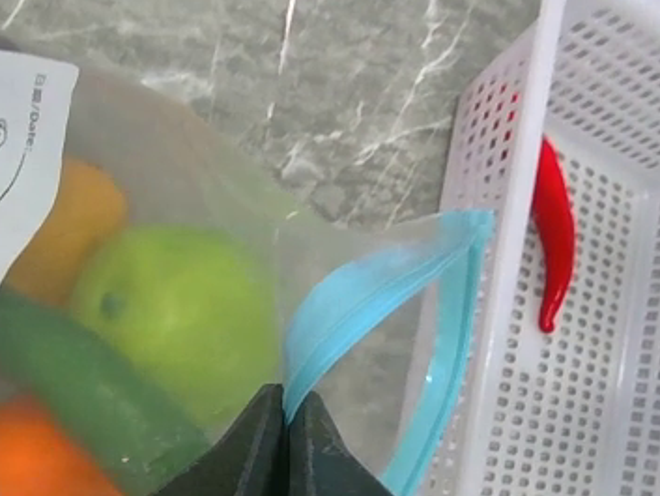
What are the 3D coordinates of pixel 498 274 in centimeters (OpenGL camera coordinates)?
(7.5, -1.2, -33.0)

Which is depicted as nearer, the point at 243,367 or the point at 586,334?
the point at 243,367

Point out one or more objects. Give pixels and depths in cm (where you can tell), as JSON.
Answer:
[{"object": "green pepper", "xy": [81, 379], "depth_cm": 23.1}, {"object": "teal-blue zipper", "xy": [371, 285]}]

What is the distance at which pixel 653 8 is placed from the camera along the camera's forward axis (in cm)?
38.8

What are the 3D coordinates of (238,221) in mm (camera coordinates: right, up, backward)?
(-44, 12, -358)

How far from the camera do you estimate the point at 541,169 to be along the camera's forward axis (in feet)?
1.502

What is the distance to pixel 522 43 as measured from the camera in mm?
387

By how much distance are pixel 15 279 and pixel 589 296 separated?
0.394 meters

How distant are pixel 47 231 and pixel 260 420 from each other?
16.0 centimetres

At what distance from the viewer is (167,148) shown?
34.7cm

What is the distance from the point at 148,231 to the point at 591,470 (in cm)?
37.4

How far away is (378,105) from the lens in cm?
43.0

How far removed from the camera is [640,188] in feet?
1.788

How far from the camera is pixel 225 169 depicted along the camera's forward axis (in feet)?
1.209

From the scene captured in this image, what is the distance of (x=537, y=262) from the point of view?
48.1 cm

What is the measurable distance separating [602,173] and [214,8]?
299 mm

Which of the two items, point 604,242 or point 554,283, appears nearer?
point 554,283

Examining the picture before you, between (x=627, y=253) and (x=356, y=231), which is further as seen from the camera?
(x=627, y=253)
